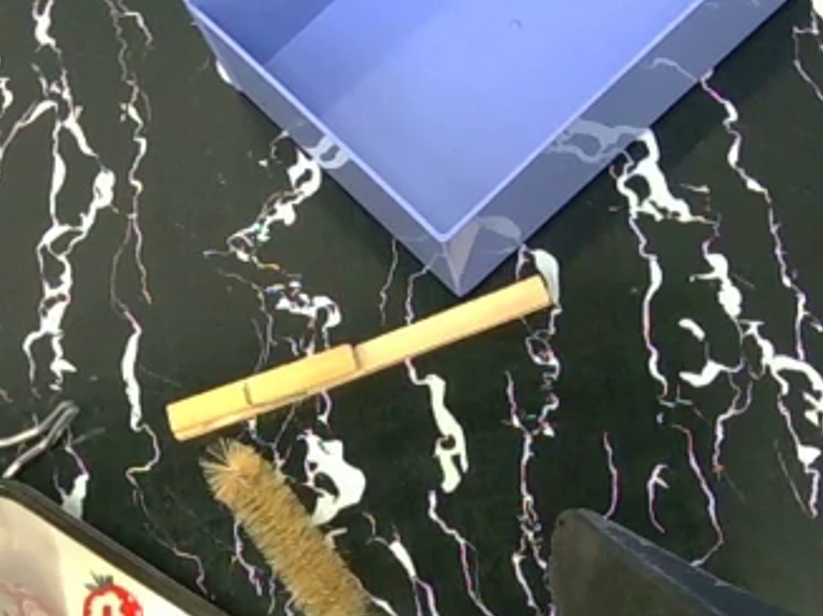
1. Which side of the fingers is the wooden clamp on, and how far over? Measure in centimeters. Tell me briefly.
About 3.7 centimetres right.
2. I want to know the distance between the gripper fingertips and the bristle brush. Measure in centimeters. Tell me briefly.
Something like 27.6 centimetres.
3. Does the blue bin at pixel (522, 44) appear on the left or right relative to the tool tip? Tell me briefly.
Should be right.
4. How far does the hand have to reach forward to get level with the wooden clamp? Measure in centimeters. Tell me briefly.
21.2 centimetres ahead.
